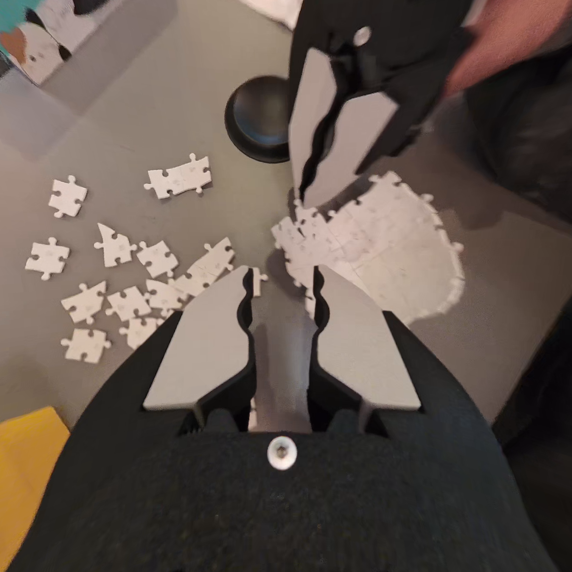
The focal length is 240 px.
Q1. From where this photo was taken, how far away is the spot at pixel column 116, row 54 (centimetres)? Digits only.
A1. 23.6

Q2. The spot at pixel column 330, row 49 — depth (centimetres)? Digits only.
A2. 13.0

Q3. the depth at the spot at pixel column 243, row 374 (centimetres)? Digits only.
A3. 6.9

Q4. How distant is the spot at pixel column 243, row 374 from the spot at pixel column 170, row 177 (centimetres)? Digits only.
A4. 22.7

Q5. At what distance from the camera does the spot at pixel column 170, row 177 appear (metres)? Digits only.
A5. 0.228

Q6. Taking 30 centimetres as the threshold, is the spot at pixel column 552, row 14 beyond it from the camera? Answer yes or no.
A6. No.

